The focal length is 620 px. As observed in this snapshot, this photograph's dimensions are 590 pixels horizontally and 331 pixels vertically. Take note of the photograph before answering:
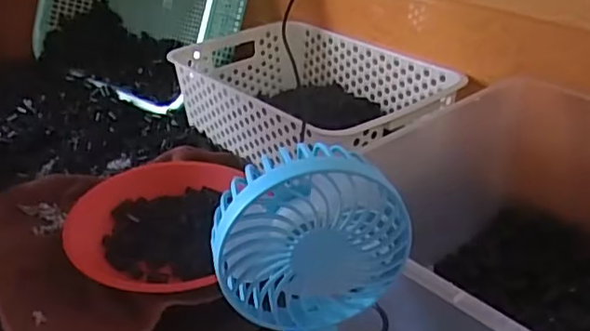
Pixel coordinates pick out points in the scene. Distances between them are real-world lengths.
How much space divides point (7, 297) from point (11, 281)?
0.022 m

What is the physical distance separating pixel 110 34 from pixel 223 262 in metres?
0.797

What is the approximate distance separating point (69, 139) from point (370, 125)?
0.404 m

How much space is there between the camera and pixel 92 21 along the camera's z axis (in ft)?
3.403

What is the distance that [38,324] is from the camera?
50.8 cm

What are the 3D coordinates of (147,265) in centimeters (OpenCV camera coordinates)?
(-13.4, 9.1, 56.5)

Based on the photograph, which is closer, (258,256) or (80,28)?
(258,256)

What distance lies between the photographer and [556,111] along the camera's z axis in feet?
1.885

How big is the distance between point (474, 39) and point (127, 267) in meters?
0.409

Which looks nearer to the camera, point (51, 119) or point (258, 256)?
point (258, 256)

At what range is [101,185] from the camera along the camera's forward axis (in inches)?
25.23

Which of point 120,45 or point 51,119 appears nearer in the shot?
point 51,119

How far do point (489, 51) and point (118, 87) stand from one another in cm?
51.9

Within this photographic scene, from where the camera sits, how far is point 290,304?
1.101ft

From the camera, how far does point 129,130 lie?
0.789m

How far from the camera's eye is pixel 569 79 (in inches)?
22.69

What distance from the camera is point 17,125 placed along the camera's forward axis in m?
0.820

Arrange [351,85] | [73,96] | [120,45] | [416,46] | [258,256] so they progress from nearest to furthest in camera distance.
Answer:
[258,256], [416,46], [351,85], [73,96], [120,45]

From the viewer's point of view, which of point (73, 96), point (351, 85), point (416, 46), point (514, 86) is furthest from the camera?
point (73, 96)

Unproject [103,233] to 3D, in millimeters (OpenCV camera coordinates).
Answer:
(-182, 65, 592)

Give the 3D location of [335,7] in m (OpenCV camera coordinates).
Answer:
(0.051, -0.199, 0.781)

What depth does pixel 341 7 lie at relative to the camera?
0.774m

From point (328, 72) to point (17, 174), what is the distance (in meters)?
0.403
